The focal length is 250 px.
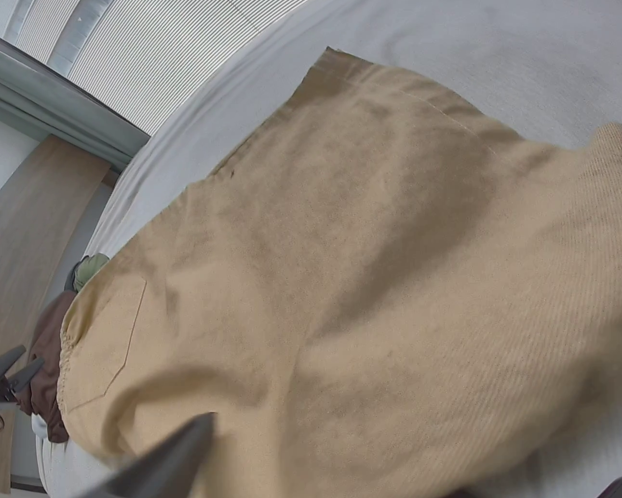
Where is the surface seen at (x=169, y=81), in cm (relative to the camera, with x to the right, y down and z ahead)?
(-61.9, -80.2, 94.7)

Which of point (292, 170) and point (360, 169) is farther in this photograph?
point (292, 170)

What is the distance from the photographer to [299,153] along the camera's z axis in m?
0.16

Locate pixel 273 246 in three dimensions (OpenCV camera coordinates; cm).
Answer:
(-2.1, -0.1, 13.6)

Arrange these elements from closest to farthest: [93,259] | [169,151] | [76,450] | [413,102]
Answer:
1. [413,102]
2. [76,450]
3. [93,259]
4. [169,151]

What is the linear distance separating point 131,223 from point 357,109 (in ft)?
1.50

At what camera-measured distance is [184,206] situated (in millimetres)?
209

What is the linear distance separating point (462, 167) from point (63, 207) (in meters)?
1.32

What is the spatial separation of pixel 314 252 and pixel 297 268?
0.01 m

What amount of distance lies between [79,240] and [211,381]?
114.9 cm

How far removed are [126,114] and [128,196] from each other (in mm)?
840

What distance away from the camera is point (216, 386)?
0.324 ft

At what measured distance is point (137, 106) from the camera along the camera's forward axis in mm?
979

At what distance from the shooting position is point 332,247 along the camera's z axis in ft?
0.37

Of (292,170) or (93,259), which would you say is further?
(93,259)

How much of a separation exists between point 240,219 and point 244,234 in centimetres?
1.5

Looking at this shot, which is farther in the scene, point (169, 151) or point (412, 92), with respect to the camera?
point (169, 151)

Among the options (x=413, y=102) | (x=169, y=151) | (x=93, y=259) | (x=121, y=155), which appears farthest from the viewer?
(x=121, y=155)

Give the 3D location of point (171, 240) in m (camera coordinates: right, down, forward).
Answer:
(-0.119, -0.010, 0.195)

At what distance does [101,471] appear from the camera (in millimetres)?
134

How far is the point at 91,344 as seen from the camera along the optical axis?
0.21m

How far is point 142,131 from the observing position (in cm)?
106.7

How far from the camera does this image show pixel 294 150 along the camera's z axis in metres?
0.17
